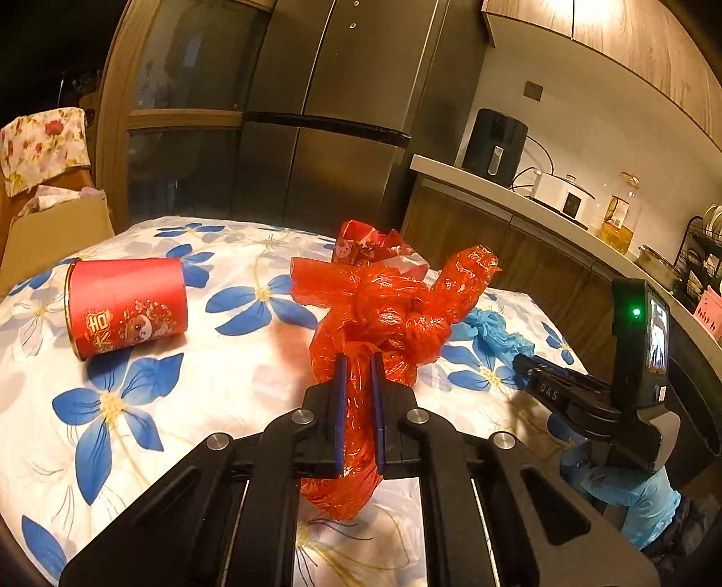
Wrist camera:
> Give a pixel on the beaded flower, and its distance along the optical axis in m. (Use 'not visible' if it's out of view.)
not visible
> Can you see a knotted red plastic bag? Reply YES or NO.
YES
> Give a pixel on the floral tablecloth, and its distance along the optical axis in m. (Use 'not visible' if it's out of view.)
(135, 406), 0.109 m
